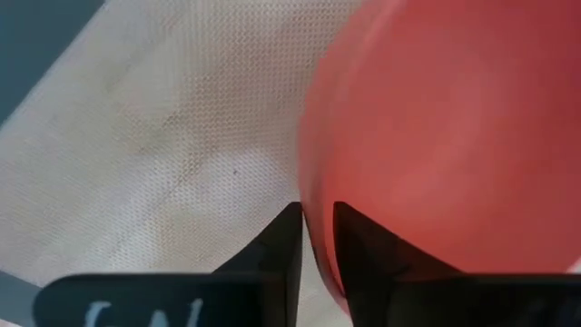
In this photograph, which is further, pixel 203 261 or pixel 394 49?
pixel 203 261

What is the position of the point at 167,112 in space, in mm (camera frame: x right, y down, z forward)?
(-56, -24, 131)

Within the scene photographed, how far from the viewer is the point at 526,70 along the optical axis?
13.2 cm

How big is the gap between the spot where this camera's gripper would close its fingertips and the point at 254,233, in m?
0.07

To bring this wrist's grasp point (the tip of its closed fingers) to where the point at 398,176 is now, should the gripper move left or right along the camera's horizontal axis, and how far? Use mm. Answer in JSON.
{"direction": "right", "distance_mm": 41}

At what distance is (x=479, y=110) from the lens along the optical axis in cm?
14.4

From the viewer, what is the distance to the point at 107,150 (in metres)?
0.13

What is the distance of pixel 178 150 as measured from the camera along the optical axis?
0.454ft

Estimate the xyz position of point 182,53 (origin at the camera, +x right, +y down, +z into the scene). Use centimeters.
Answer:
(-4.7, -4.8, 12.4)

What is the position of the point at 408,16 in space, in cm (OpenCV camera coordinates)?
(4.8, -6.2, 12.0)

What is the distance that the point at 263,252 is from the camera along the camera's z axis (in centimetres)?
6.7

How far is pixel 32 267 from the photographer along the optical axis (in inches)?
5.58

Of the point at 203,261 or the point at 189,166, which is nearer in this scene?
the point at 189,166

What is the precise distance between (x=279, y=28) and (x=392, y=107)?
0.203ft

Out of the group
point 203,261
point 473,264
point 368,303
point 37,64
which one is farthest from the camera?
point 203,261

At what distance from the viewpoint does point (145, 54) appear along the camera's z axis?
12.1 cm

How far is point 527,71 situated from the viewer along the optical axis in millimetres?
132

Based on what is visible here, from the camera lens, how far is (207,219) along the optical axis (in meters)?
0.15

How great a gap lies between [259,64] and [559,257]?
0.15m

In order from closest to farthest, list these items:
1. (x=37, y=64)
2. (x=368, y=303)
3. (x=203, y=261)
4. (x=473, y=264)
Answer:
(x=368, y=303), (x=37, y=64), (x=473, y=264), (x=203, y=261)

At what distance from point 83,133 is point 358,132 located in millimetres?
120

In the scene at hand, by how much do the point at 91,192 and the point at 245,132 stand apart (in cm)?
7.7

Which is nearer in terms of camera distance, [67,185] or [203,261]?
[67,185]

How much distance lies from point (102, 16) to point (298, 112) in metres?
0.09

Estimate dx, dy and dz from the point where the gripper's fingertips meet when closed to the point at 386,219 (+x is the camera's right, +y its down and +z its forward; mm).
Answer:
(34, 6, 30)

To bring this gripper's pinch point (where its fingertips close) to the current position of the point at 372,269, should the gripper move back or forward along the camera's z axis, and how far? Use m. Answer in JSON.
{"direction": "back", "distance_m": 0.042}
